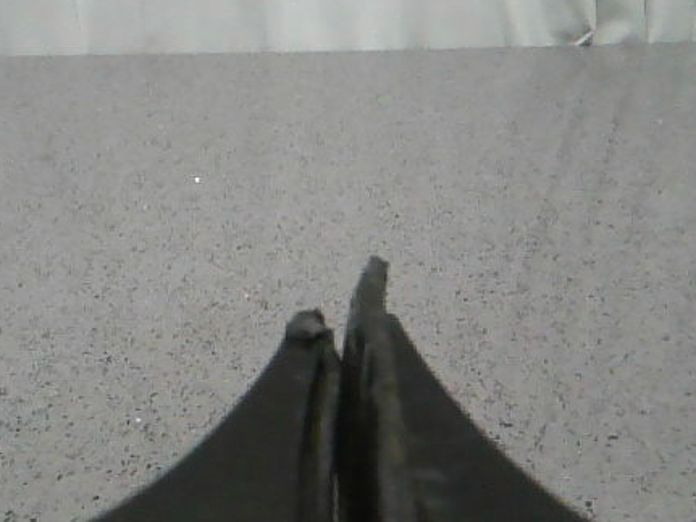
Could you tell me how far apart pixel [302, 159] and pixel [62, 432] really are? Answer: Roughly 29.6 centimeters.
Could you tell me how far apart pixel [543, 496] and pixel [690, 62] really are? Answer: Roughly 80.3 centimeters.
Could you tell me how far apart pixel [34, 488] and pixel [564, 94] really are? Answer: Roughly 55.0 centimeters.
